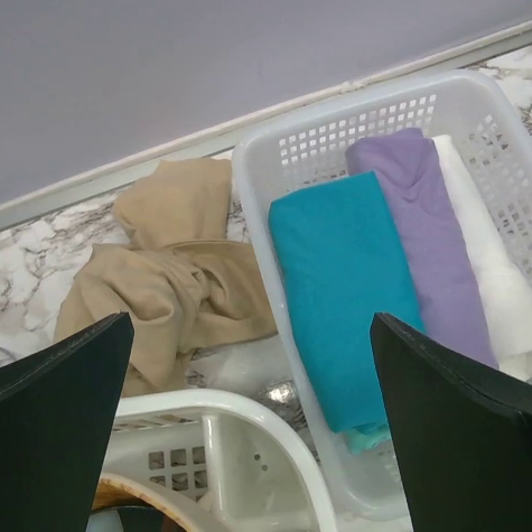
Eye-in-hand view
Prompt: Suppose the photo fades out column by column, beginning on the right. Is the rectangular basket near (x=352, y=115) gone before the middle of the picture?
(a) no
(b) yes
Response: b

Prompt: If this photo were rotated 180 degrees, would the beige t-shirt near (x=174, y=274) end up left of centre?
(a) yes
(b) no
Response: b

